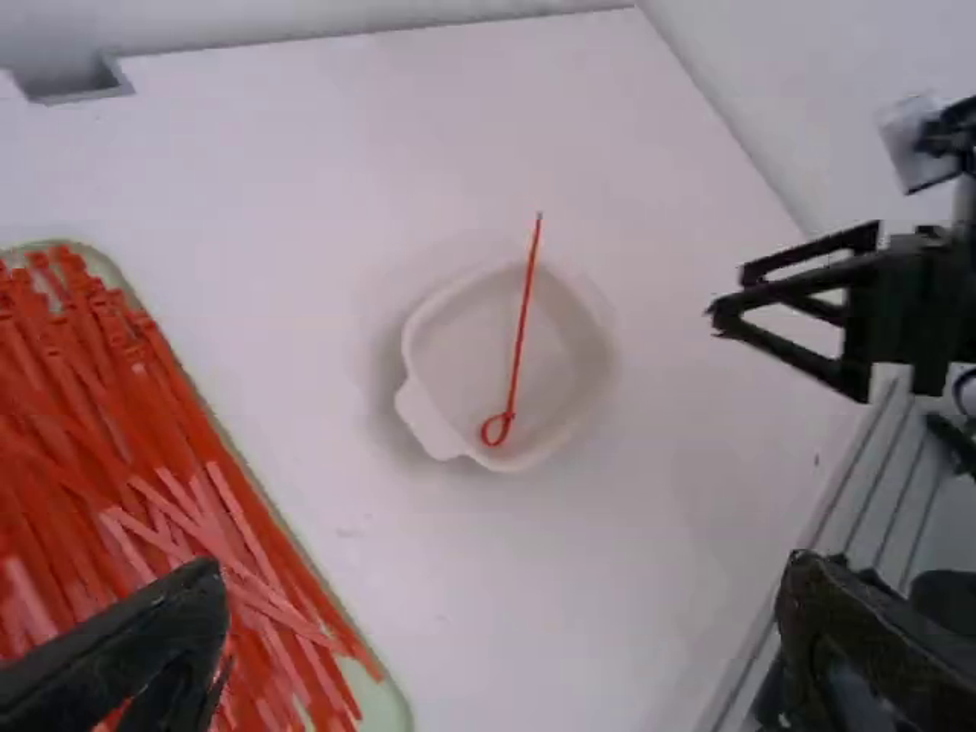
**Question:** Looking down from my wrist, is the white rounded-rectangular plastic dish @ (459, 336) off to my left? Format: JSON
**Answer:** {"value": true}

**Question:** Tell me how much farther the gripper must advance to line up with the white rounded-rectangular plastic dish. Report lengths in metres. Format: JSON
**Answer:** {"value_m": 0.384}

